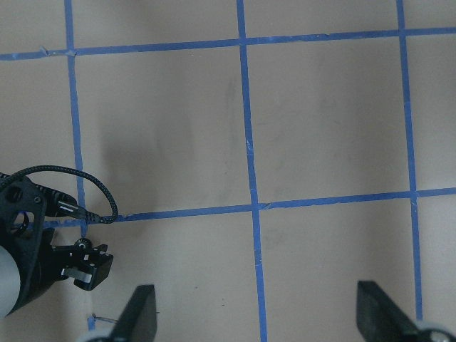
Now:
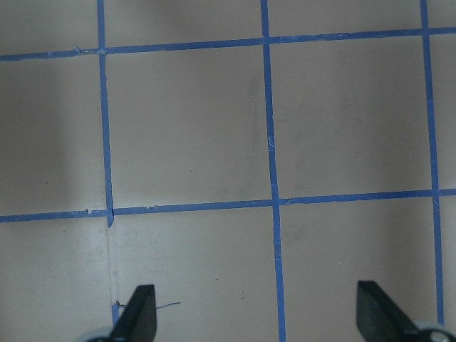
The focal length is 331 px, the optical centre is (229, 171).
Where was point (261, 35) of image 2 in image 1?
[237, 36]
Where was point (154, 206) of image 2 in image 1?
[129, 214]
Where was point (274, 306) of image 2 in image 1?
[255, 312]
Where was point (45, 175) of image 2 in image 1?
hidden
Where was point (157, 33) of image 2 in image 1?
[129, 33]
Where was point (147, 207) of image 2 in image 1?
[123, 215]
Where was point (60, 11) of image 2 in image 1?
[24, 10]
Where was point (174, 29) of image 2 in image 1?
[146, 29]
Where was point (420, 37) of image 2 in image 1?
[397, 38]
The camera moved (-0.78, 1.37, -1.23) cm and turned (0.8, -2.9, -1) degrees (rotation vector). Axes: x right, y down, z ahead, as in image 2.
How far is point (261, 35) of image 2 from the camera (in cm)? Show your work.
Same point in image 1: (237, 36)
Lens distortion: small
Corrected for the turn = (237, 36) rotated by (-0.8, 2.9, 1) degrees = (256, 41)
Disparity in y = 41 - 35 = 6 px, too small to triangulate
Depth by eye ≈ 48.9 cm
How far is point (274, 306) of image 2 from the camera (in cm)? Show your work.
Same point in image 1: (255, 312)
Lens distortion: small
Corrected for the turn = (255, 312) rotated by (-0.8, 2.9, 1) degrees = (270, 319)
Disparity in y = 319 - 306 = 13 px
Pixels from centre = 319 - 171 = 148 px
Depth = (focal length · move down - pixels from centre · move ahead) / disparity = (331 · 1.37 - 148 · (-1.23)) / 13 = (453.47 - (-182.04)) / 13 = 635.51 / 13 = 48.9 cm
